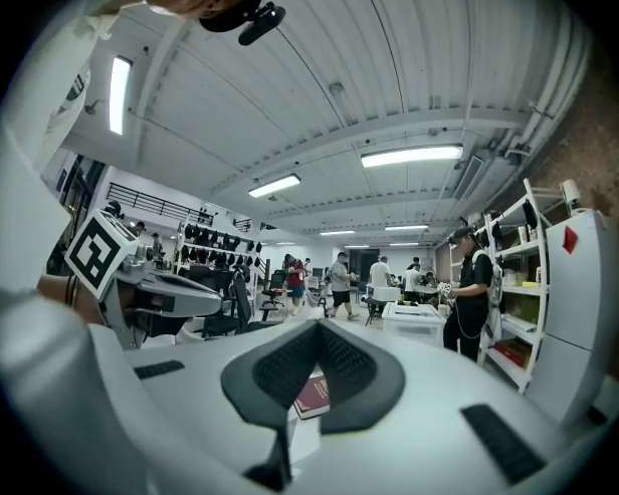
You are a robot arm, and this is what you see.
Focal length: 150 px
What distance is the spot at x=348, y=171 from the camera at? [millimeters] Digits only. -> 2415
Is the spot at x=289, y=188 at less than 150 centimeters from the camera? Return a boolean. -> False
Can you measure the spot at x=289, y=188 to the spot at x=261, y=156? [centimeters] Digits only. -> 106.9
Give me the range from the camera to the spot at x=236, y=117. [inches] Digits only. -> 56.9
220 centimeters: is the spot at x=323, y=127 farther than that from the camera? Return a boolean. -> False
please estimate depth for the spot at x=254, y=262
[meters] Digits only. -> 3.973
